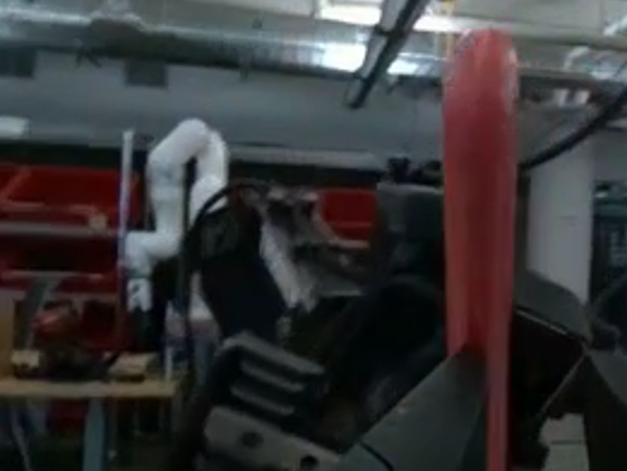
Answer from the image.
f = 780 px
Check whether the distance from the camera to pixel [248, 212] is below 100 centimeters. Yes.
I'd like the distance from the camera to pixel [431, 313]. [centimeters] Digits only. 32.5
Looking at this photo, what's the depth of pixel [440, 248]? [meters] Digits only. 0.327
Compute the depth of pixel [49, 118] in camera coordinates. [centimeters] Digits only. 503.3
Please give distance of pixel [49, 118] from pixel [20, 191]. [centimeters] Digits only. 89.2
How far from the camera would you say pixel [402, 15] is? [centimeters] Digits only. 369.0
